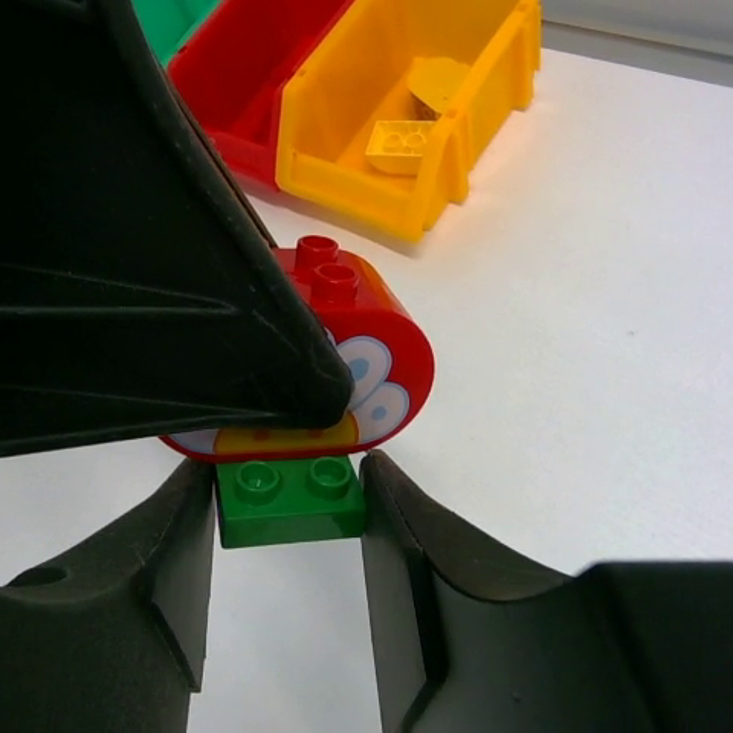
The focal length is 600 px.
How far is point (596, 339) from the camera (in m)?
0.34
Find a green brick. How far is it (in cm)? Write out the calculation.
Pixel: (275, 503)
Edges: (288, 462), (294, 541)
Apparent size = √((294 - 288)² + (541 - 462)²) = 79 px
True size ≈ 1.7 cm
Distance = focal length · true size / apparent size = 600 · 1.7 / 79 = 12.9 cm
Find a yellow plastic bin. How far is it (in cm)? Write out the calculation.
Pixel: (348, 87)
Edges: (281, 119), (504, 119)
Apparent size = 504 - 281 = 223 px
True size ≈ 15.3 cm
Distance = focal length · true size / apparent size = 600 · 15.3 / 223 = 41.2 cm
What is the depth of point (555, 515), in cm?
30.4
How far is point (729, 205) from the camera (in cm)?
34.2
